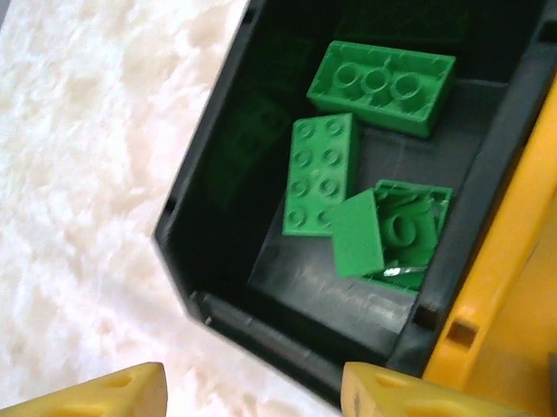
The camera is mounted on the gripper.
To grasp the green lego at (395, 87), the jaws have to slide right.
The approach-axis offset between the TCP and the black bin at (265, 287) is 122 mm.
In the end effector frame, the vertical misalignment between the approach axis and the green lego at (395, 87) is 58 mm up.
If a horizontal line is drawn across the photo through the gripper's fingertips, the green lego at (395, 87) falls above it.
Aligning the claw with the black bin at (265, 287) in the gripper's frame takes 8 mm right and 52 mm down.
